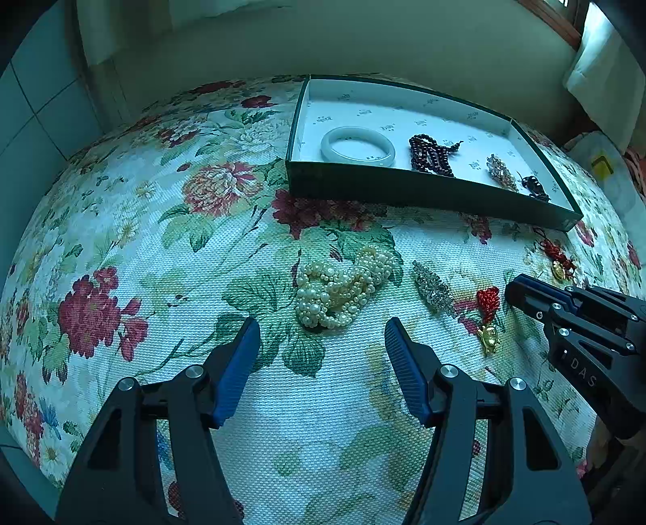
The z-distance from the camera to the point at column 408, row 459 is 4 in.
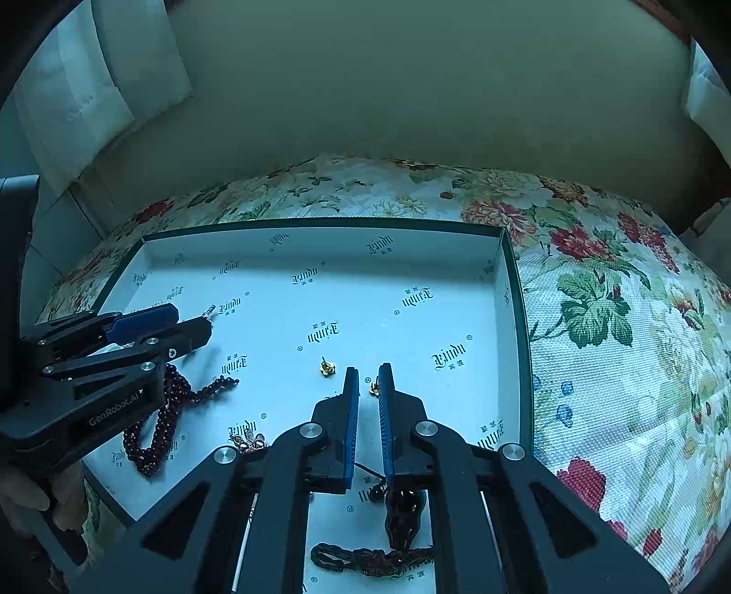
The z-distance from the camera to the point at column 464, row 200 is 10 in.
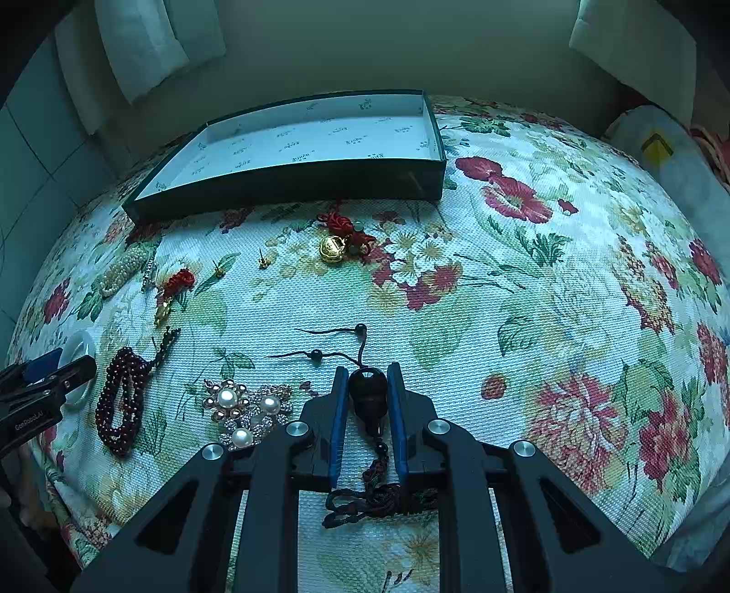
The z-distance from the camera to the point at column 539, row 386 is 5 in.
